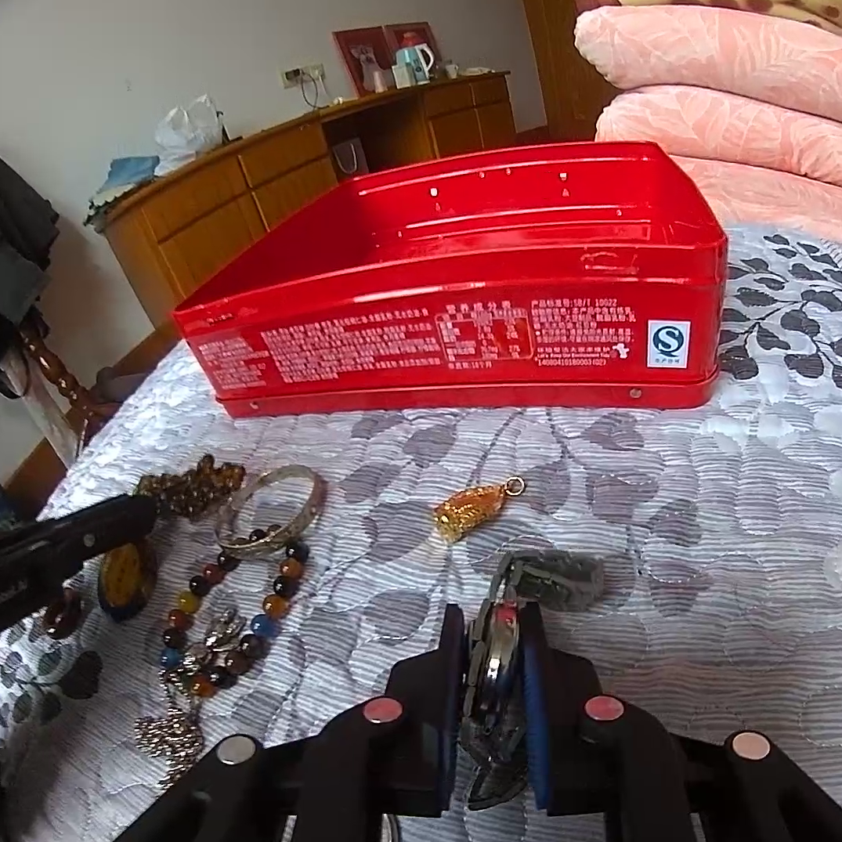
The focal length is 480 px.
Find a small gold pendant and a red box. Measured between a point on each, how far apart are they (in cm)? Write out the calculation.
Small gold pendant: pixel (466, 509), depth ≈ 15.7 cm
Red box: pixel (553, 272), depth ≈ 14.4 cm
Offset in the image plane ≈ 8.2 cm
Depth offset = 15.7 - 14.4 = 1.3 cm
Total distance = √(offset in the image plane² + depth offset²) = √(8.2² + 1.3²) = 8.3 cm
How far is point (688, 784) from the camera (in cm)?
6.1
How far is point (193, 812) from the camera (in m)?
0.047
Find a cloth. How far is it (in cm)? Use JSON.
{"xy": [688, 121], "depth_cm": 58.8}
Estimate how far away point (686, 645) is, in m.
0.118
